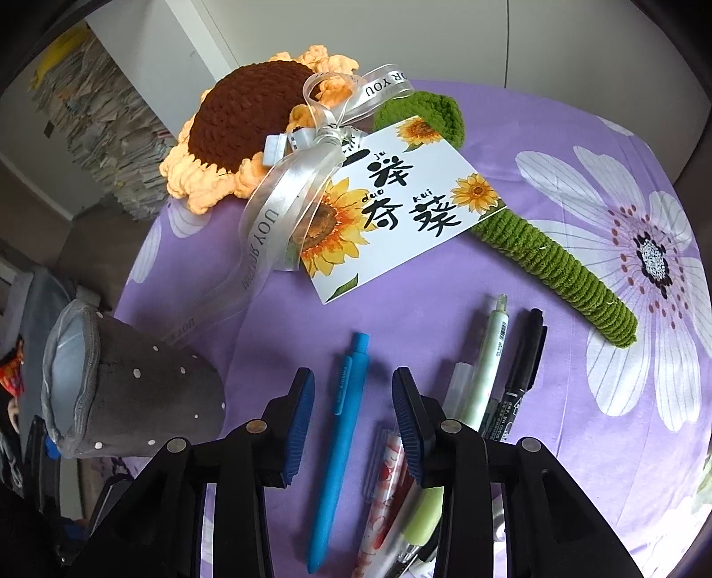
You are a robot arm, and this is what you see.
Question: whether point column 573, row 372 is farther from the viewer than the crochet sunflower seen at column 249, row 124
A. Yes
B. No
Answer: B

